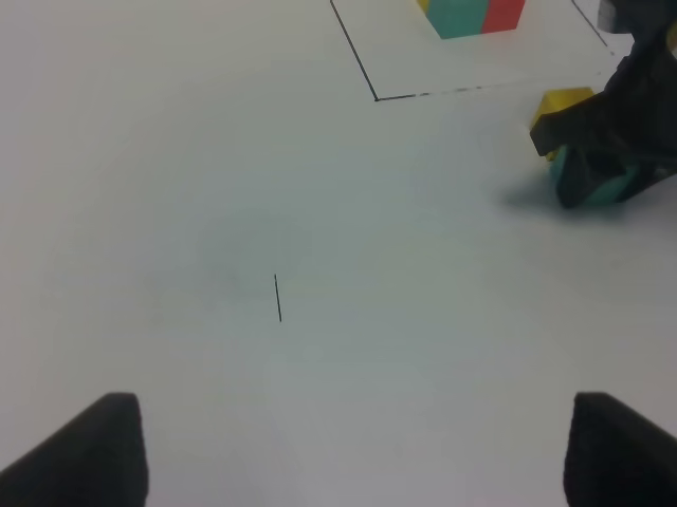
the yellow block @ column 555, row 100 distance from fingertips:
43.1 centimetres
